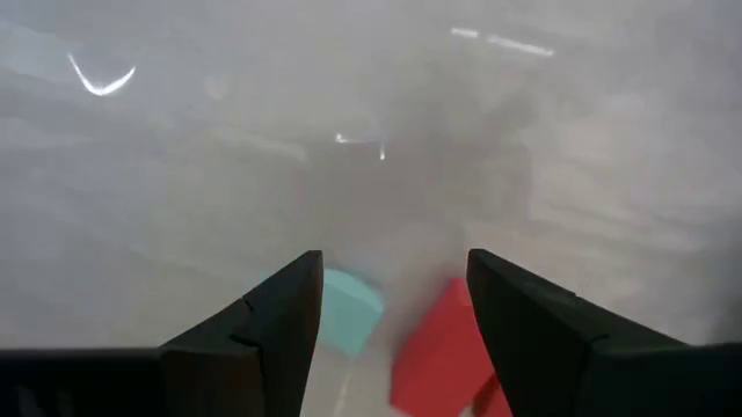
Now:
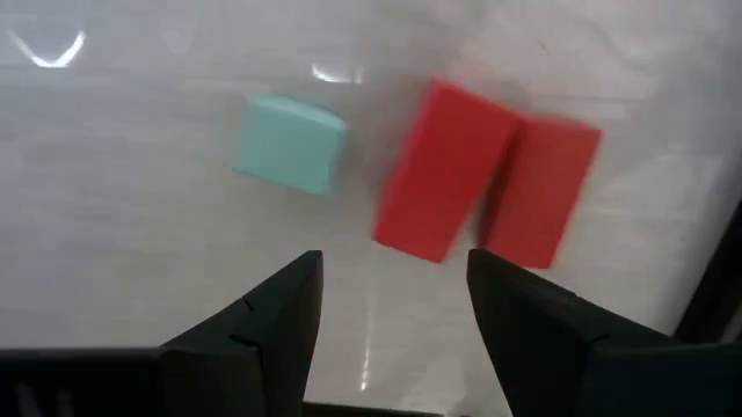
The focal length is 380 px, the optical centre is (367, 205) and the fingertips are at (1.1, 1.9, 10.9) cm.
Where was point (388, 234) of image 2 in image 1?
[404, 399]
